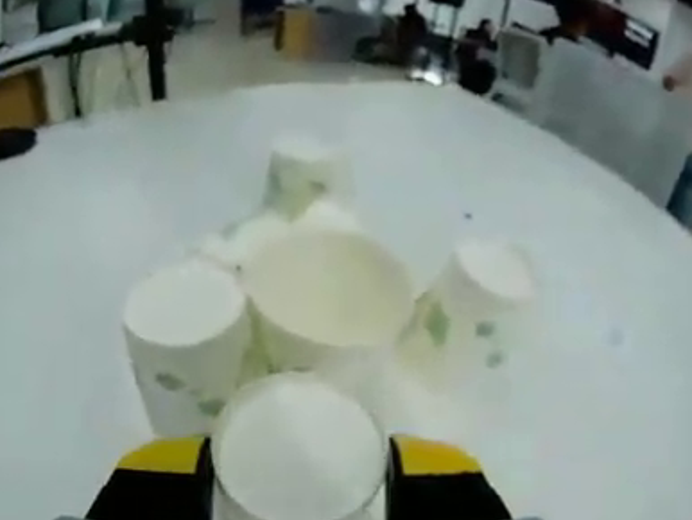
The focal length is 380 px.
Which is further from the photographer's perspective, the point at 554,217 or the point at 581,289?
the point at 554,217

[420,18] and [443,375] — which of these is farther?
[420,18]

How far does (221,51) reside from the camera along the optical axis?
14.860ft

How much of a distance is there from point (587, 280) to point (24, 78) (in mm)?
2062

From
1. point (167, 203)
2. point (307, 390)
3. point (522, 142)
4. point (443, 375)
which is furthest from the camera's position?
point (522, 142)

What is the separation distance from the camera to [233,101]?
59.4 cm

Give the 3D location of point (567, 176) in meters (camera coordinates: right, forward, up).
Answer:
(0.402, 0.592, 0.150)

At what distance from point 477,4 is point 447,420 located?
18.346 ft

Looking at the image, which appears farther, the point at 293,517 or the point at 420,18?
the point at 420,18

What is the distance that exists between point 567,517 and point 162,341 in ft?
0.779

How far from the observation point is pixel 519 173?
0.537 meters

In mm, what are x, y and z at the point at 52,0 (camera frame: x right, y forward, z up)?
(-4162, 3391, 4014)

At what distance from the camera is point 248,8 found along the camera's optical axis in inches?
183.46

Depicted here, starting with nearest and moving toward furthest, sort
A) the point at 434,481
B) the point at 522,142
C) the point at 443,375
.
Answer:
the point at 434,481 → the point at 443,375 → the point at 522,142

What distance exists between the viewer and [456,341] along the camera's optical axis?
19.3 centimetres

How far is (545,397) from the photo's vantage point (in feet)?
0.745

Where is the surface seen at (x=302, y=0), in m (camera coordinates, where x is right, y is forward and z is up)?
(-0.501, 4.555, 3.745)

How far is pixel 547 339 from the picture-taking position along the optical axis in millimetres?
270

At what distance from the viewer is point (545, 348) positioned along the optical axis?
26.3 cm

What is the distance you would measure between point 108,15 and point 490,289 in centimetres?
65.4

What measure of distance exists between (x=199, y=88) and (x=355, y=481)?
3836mm

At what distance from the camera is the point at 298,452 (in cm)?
9.7

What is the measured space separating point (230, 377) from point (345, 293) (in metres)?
0.060
